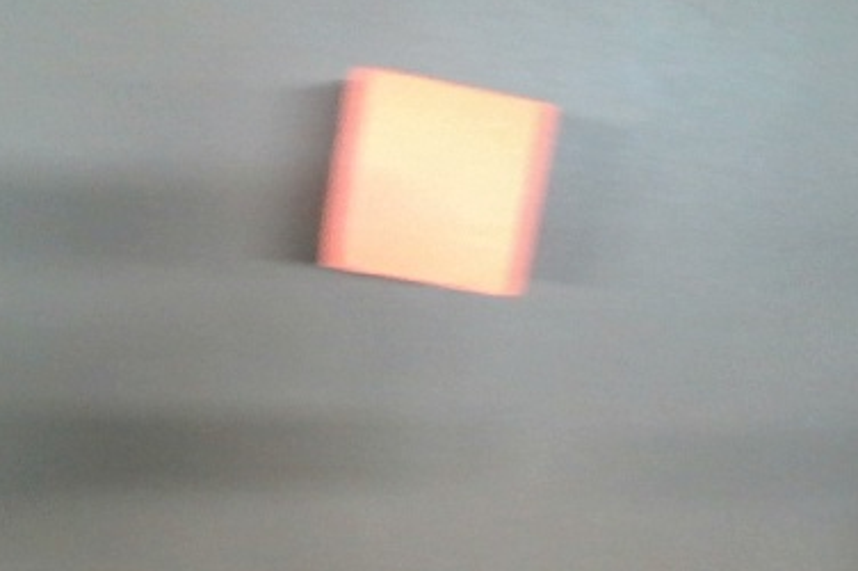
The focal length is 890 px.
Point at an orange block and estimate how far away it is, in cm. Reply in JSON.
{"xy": [436, 181], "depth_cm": 27.6}
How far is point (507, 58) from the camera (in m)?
0.32
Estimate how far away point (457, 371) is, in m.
0.35
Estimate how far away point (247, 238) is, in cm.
33.1
